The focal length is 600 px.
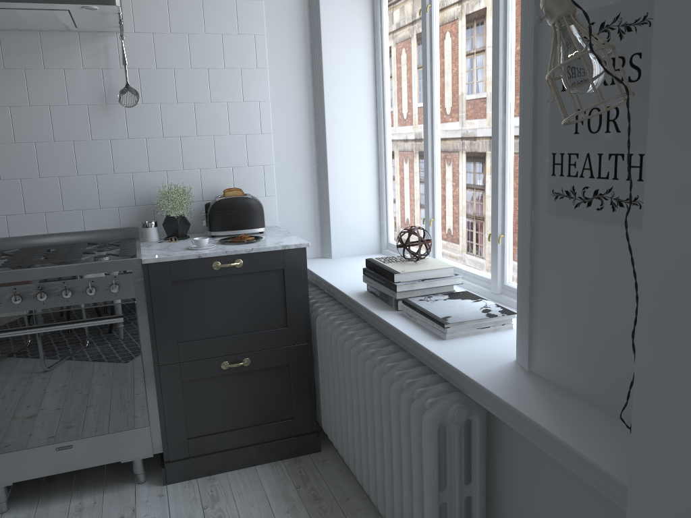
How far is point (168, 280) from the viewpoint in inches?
100.0

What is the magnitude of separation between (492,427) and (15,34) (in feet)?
8.69

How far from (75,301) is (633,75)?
2154mm

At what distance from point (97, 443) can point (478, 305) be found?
1.71 metres

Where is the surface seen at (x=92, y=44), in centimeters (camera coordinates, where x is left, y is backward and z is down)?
(120, -284, -102)

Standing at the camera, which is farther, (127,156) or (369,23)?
(369,23)

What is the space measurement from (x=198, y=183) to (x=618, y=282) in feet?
7.54

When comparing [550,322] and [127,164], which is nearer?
[550,322]

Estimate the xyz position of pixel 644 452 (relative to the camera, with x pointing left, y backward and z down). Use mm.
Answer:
(-473, -948, 307)

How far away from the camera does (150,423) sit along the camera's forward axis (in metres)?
2.63

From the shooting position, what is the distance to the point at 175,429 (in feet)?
8.73

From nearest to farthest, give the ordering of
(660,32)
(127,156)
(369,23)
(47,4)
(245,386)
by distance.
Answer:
(660,32) < (47,4) < (245,386) < (127,156) < (369,23)

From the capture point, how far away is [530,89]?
1514 millimetres

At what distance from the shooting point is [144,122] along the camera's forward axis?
2.97 meters

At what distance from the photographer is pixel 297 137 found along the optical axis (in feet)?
10.6

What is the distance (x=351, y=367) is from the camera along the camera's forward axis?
7.71 feet

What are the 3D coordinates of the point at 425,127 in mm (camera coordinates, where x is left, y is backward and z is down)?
(-370, -2767, -607)

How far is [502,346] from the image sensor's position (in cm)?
185

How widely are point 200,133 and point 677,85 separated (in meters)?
2.58

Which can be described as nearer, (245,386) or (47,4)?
(47,4)

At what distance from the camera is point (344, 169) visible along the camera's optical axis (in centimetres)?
327

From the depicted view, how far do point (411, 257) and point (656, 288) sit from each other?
1626 mm

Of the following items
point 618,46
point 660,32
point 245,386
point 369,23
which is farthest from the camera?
point 369,23
